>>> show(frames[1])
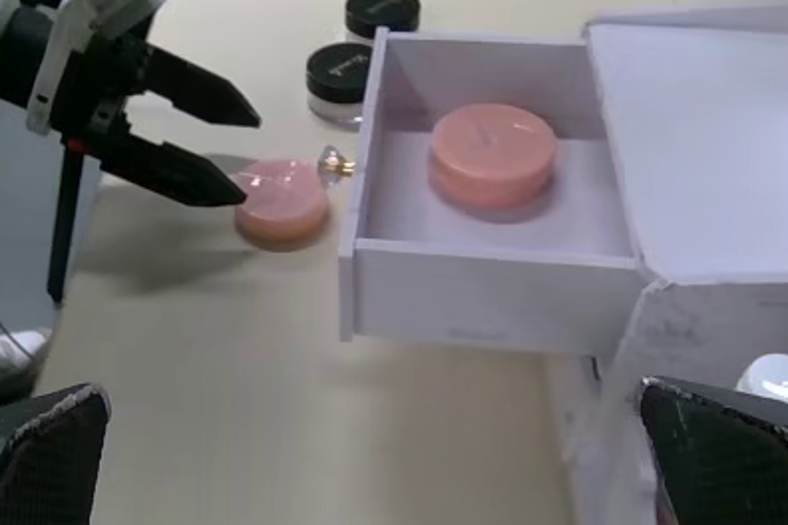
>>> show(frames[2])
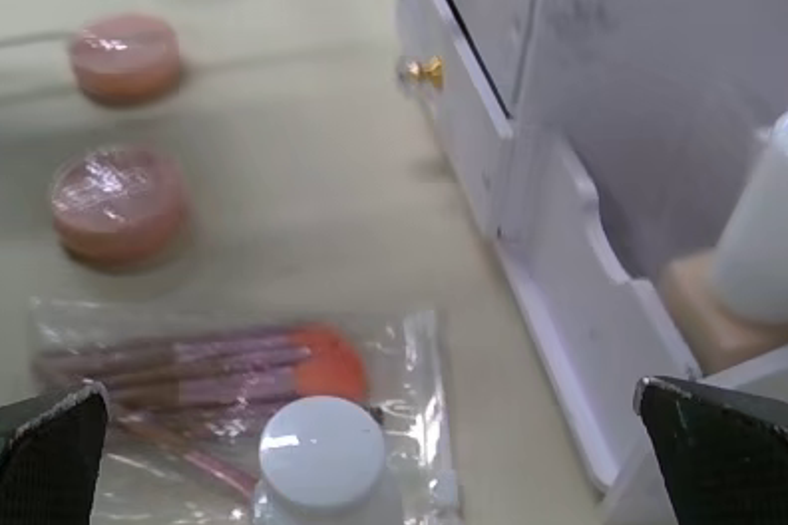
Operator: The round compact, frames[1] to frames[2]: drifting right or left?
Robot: Left.
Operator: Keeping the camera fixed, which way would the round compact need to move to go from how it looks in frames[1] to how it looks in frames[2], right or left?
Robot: Left.
